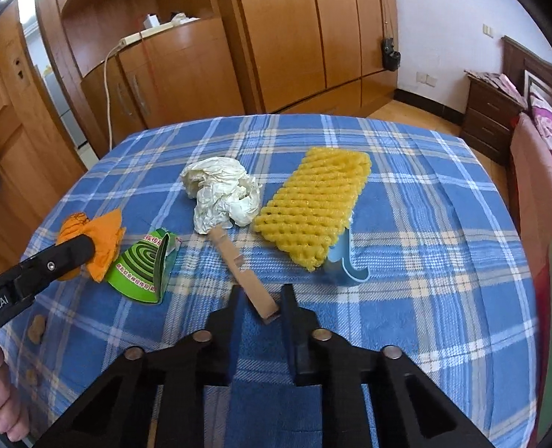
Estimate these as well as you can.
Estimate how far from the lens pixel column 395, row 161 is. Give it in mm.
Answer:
196 mm
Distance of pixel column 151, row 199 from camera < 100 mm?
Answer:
Nope
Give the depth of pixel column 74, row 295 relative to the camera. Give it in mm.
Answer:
138 mm
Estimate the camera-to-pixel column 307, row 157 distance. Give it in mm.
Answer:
159 mm
